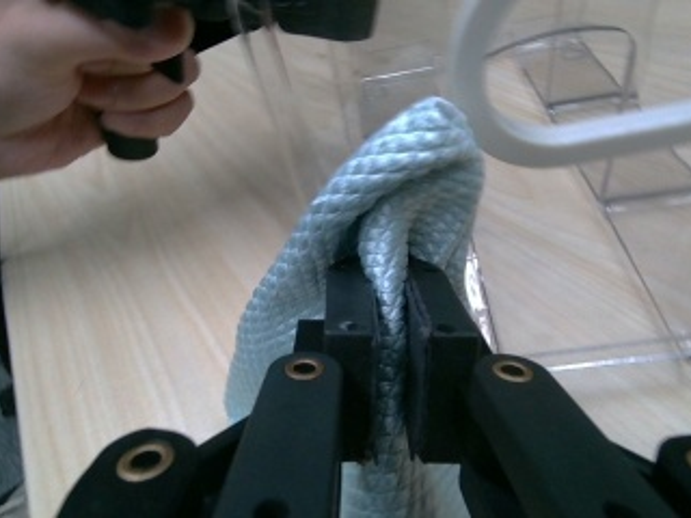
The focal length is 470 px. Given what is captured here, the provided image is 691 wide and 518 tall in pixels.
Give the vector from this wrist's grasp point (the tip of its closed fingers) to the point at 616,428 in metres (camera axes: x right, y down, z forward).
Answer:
(0.077, 0.045, 0.032)

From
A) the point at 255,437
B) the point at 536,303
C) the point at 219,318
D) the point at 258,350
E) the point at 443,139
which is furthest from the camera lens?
the point at 219,318

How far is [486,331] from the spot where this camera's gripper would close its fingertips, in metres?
0.080

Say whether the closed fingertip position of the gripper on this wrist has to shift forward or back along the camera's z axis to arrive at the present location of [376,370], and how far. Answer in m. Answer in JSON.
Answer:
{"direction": "back", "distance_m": 0.035}

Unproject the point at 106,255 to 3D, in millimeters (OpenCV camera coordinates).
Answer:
(-130, -2, 252)

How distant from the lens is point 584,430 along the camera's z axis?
0.182 ft

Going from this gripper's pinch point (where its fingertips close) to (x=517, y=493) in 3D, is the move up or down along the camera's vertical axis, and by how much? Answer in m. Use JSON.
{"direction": "down", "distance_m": 0.019}

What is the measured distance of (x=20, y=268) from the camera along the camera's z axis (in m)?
0.260

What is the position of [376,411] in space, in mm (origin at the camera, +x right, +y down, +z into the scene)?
(5, 26, 81)

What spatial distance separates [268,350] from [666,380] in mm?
130

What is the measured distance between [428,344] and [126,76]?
0.540ft

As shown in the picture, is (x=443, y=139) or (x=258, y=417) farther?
(x=443, y=139)

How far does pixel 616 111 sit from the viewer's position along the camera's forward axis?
0.252m

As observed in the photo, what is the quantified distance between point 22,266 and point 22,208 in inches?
2.61

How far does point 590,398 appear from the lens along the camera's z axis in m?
0.153

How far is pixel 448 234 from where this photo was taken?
0.326 feet

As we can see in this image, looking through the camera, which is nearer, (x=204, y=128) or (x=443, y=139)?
(x=443, y=139)

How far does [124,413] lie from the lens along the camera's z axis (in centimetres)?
18.2

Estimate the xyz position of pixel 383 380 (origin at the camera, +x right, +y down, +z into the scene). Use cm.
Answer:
(0.7, 2.2, 8.5)

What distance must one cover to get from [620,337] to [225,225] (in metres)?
0.187

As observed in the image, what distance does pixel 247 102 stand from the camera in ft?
1.133

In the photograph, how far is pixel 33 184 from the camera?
0.324 meters

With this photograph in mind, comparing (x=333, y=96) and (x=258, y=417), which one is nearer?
(x=258, y=417)

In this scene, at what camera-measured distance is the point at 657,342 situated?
16.1 centimetres

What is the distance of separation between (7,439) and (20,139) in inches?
41.98

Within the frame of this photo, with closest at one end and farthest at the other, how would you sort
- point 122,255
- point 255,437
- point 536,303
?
point 255,437
point 536,303
point 122,255

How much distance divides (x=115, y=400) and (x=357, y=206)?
0.152 meters
